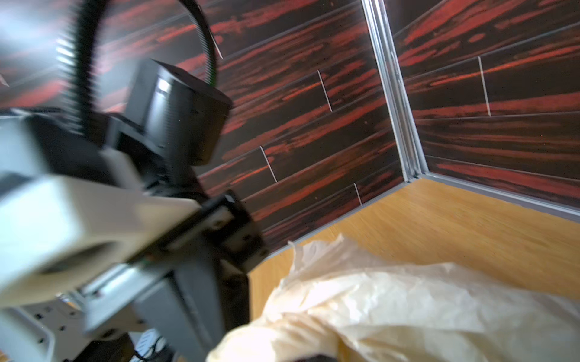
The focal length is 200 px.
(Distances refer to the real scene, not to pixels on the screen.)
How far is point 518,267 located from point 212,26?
73.6 centimetres

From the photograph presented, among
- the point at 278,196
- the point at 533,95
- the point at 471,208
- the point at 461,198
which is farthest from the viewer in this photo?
the point at 278,196

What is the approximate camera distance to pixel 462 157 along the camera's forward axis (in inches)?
20.32

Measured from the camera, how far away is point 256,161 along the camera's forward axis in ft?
1.946

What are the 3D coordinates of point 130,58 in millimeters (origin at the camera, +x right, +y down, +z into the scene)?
(-391, -269, 484)

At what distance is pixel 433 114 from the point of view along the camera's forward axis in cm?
53.9

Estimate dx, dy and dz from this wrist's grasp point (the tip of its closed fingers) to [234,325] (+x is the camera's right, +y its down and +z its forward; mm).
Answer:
(-31, 18, 7)

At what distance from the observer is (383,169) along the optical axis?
2.215ft

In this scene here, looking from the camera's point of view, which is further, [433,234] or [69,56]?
[433,234]

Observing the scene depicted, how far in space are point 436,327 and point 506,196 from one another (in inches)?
20.98

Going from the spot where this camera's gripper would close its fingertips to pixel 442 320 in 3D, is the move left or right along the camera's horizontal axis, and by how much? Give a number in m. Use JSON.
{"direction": "right", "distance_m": 0.051}

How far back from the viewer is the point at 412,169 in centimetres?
66.7

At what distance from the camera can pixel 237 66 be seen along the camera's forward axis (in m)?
0.532

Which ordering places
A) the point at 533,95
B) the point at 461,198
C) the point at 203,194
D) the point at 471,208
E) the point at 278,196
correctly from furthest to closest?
the point at 278,196
the point at 461,198
the point at 471,208
the point at 533,95
the point at 203,194

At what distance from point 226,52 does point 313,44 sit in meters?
0.233

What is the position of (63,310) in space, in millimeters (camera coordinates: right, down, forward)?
(-303, 161, 267)

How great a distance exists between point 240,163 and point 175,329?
53.3 centimetres

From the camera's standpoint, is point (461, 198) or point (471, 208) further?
point (461, 198)

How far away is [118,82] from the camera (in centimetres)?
48.9

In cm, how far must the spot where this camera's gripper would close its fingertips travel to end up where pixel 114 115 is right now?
14.9

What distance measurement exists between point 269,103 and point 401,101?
39.2 centimetres

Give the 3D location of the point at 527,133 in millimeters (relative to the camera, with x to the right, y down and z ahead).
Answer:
(420, -77, 363)

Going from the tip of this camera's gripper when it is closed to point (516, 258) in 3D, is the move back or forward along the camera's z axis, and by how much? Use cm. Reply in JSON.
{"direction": "forward", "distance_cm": 20.9}

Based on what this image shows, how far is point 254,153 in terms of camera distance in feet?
1.926

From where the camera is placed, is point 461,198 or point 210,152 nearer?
point 210,152

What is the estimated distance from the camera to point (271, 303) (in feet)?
0.257

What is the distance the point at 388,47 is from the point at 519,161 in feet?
1.311
